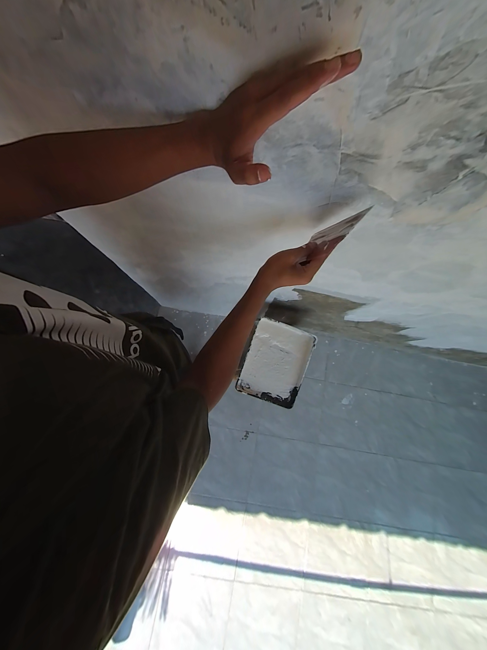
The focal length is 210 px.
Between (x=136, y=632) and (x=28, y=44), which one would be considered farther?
(x=136, y=632)

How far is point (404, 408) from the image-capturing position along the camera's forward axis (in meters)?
1.387

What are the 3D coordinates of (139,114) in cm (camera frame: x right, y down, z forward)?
(-14.5, -29.3, 29.9)

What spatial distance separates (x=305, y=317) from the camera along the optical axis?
113.5 cm

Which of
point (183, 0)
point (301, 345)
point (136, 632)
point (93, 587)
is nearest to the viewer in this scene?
point (93, 587)

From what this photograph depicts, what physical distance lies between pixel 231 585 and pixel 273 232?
1.796 meters

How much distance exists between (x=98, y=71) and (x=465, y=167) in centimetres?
47.6

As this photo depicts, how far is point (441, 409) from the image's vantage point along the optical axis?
139.0 centimetres

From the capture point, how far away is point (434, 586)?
113.9 centimetres

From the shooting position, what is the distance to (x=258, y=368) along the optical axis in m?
0.980

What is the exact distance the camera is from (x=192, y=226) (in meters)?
0.536

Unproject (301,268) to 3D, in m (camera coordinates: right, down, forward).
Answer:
(0.099, -0.095, 0.364)

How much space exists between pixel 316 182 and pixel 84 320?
395 mm

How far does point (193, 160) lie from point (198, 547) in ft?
5.567

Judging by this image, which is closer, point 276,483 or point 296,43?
point 296,43

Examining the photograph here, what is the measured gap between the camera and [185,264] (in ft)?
2.511

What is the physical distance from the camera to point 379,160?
0.296 m

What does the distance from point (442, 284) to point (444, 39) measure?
539mm

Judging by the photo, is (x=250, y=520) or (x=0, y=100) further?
(x=250, y=520)

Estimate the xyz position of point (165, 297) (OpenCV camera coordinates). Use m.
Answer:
(-0.455, -0.164, 1.252)

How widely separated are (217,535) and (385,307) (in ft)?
4.737

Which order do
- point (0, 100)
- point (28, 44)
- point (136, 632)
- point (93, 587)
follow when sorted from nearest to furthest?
point (93, 587)
point (28, 44)
point (0, 100)
point (136, 632)

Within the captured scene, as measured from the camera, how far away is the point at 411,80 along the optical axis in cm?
21.6
